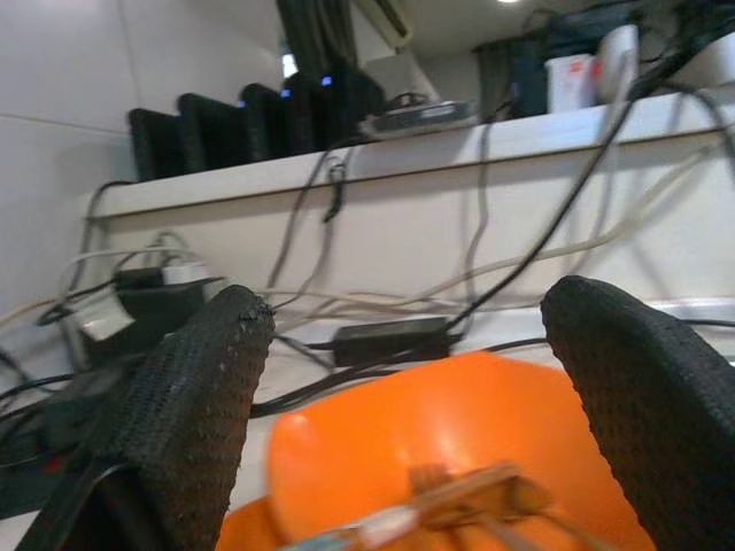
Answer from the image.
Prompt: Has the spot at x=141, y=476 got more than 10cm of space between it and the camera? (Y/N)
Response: N

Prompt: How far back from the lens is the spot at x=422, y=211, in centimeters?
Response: About 53.1cm

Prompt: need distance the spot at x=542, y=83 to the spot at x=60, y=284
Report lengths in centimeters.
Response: About 63.6cm

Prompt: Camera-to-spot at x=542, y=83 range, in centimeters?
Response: About 51.1cm

